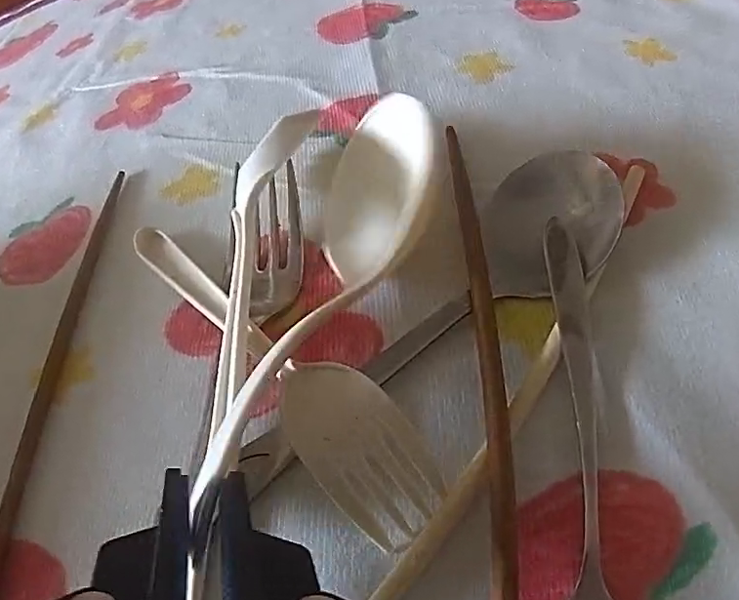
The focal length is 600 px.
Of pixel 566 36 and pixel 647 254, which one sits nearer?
pixel 647 254

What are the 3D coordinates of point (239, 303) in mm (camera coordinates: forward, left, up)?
(161, 35, -1)

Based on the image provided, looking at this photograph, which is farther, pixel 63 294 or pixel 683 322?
pixel 63 294

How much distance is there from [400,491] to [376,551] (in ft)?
0.051

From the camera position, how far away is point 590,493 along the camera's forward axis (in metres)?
0.129

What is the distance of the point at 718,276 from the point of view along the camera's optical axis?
16.1 centimetres

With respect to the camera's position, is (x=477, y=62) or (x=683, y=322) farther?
(x=477, y=62)

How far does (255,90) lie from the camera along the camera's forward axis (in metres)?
0.275

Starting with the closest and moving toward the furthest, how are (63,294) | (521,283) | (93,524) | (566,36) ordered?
(93,524)
(521,283)
(63,294)
(566,36)

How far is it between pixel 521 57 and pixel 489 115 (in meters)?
0.050

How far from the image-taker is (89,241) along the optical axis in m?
0.220

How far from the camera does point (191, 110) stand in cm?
27.5

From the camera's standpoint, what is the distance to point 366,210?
18.5cm

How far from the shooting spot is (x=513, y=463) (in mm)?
138

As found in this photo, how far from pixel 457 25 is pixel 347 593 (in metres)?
0.260

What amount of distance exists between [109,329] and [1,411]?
0.049 metres

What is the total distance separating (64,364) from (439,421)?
0.126 metres

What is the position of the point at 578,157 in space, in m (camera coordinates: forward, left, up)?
(0.172, -0.065, 0.043)

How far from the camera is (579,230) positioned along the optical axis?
6.43 inches

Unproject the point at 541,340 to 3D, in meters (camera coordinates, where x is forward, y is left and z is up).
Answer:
(0.158, -0.047, -0.010)

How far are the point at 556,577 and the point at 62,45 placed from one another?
1.603ft

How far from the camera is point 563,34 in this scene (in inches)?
10.19

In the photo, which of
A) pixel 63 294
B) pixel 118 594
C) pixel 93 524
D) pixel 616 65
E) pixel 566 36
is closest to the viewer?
pixel 118 594
